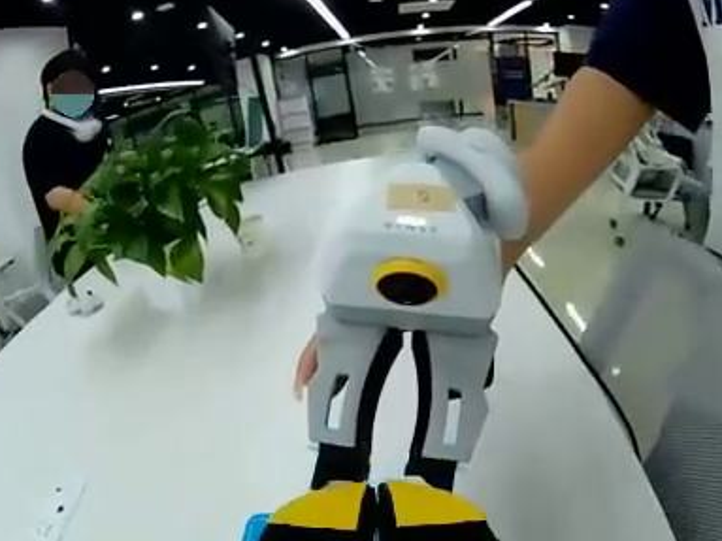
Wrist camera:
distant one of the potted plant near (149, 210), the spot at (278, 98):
The spot at (278, 98).
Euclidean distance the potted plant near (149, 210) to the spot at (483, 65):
625.7 centimeters.
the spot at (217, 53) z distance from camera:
159.8 centimeters.
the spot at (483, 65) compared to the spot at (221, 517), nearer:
The spot at (221, 517).
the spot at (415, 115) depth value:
582.9 centimeters.
